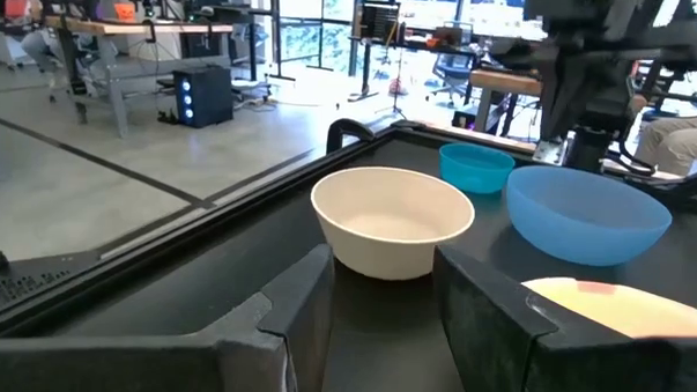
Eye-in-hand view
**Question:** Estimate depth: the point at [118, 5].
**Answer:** 92.6 in

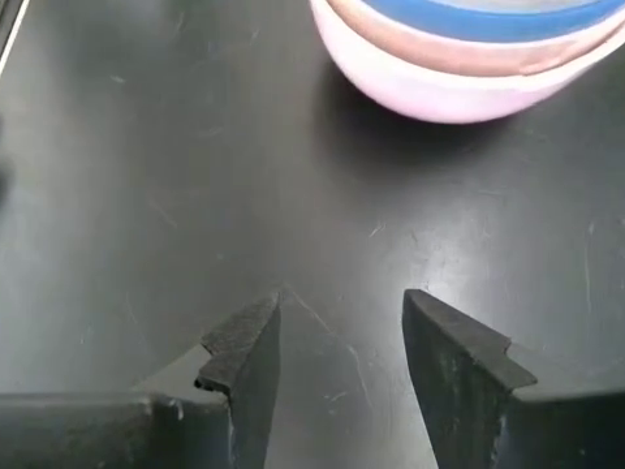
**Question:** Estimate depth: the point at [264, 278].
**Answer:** 10.4 in

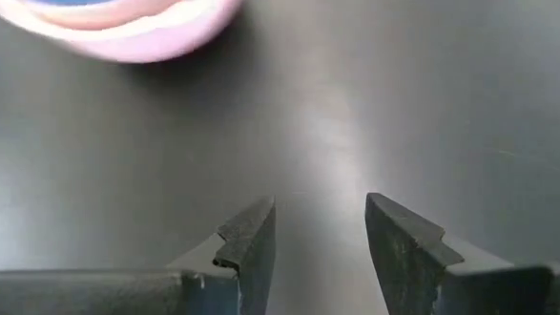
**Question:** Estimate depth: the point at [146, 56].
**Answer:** 9.4 in

